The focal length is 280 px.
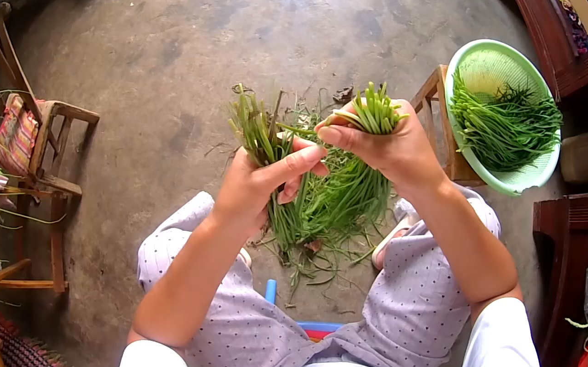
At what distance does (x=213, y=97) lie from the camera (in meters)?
0.881

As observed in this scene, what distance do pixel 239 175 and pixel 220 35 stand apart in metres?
0.842

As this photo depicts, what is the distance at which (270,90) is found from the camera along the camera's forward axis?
2.796ft

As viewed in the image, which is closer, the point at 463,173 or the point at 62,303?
the point at 463,173

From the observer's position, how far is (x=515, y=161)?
493mm

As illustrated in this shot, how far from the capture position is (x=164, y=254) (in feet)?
1.146

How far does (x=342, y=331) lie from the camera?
48.1cm

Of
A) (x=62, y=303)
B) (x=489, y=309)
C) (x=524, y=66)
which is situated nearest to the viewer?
(x=489, y=309)

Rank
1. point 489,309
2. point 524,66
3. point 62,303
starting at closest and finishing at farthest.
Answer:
point 489,309
point 524,66
point 62,303

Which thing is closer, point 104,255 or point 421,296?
point 421,296

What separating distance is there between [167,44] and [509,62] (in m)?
1.113

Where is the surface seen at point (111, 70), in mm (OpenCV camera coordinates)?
(-751, -454, 912)

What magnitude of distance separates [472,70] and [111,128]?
3.814 ft

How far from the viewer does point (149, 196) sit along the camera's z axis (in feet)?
2.805

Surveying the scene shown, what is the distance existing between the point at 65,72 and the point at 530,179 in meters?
1.708

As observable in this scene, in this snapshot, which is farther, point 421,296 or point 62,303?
point 62,303

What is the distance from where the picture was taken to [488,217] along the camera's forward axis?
1.127 feet

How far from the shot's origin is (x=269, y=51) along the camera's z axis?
2.866 feet

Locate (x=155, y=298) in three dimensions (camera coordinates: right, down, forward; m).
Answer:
(-0.157, 0.138, 0.279)

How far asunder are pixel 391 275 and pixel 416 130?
38.5 centimetres

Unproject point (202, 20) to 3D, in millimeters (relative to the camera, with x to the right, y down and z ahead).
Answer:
(-345, -619, 901)

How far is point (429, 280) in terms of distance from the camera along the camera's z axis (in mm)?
380

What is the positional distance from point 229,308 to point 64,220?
36.97 inches
